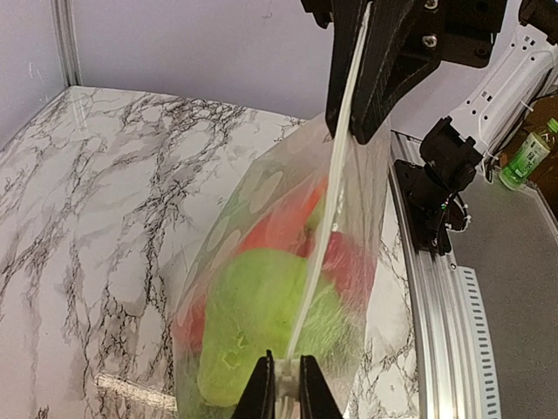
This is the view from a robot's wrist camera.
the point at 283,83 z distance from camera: 54 centimeters
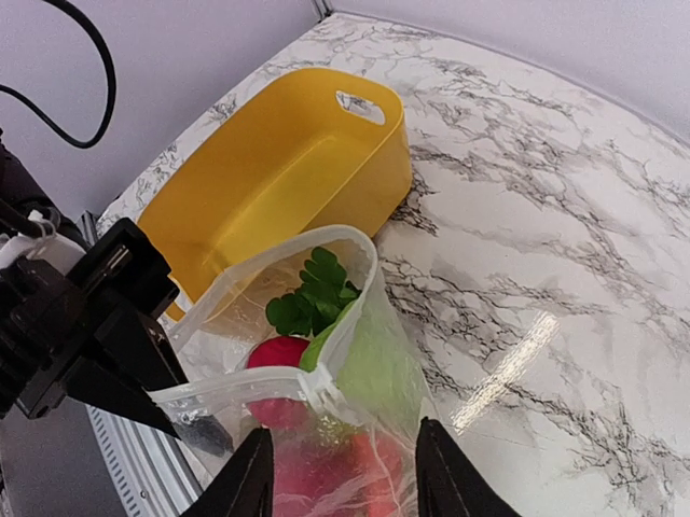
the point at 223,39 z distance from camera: 69 centimeters
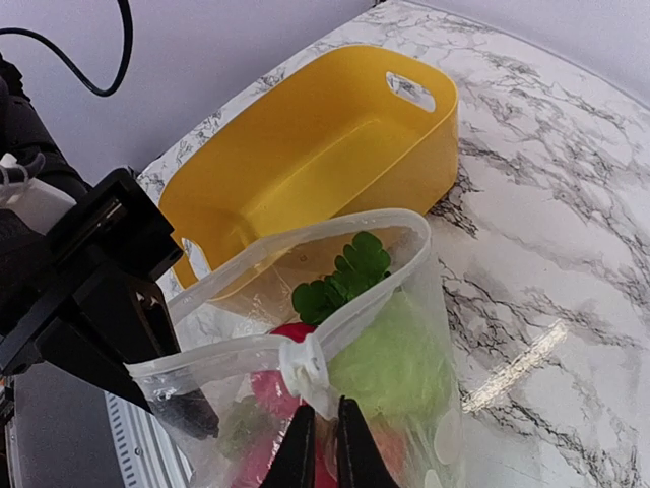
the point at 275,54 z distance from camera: 72 centimeters
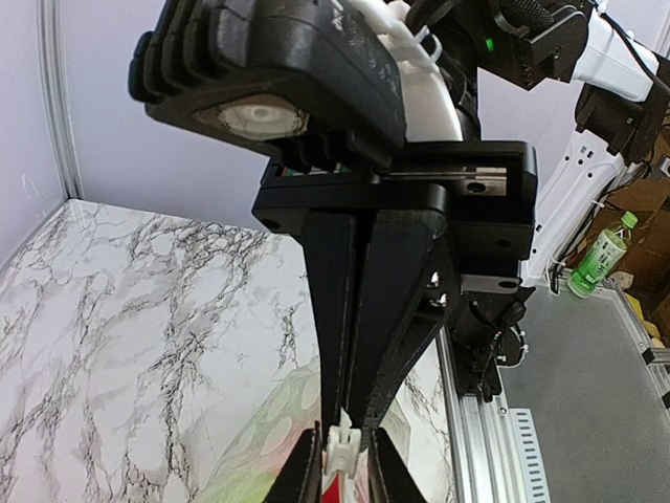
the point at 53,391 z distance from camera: 30 centimeters
